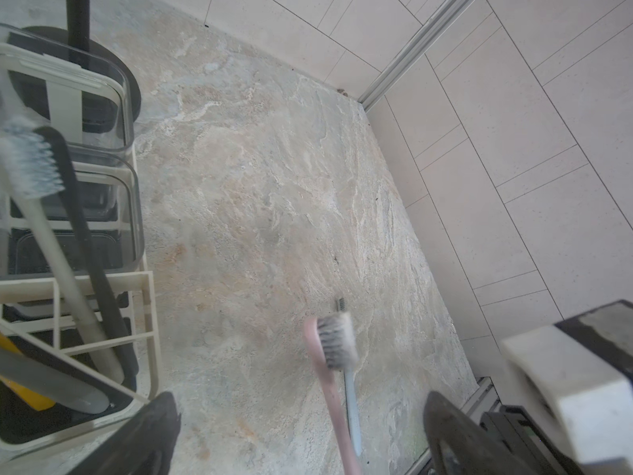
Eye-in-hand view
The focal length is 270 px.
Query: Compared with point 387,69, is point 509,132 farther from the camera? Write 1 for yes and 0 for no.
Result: 0
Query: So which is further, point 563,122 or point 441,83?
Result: point 441,83
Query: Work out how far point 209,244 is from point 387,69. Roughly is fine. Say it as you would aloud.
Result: twenty-six inches
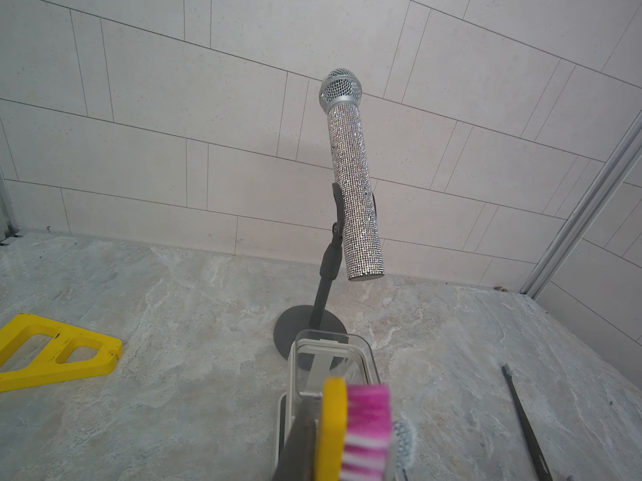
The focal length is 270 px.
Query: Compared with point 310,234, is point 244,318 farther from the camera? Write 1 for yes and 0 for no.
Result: 0
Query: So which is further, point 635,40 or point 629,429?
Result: point 635,40
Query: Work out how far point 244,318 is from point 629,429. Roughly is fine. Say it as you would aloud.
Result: twenty-three inches
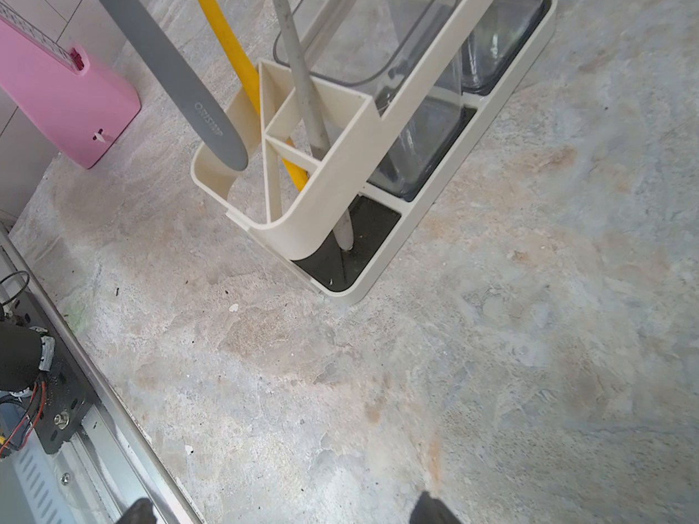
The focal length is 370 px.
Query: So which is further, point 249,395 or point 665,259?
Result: point 249,395
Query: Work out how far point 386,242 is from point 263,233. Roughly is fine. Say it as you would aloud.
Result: four inches
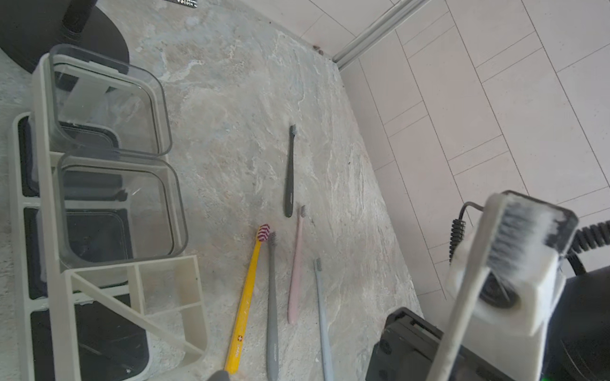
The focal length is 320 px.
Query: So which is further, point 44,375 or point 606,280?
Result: point 44,375
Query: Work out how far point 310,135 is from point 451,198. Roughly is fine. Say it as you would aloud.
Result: fourteen inches
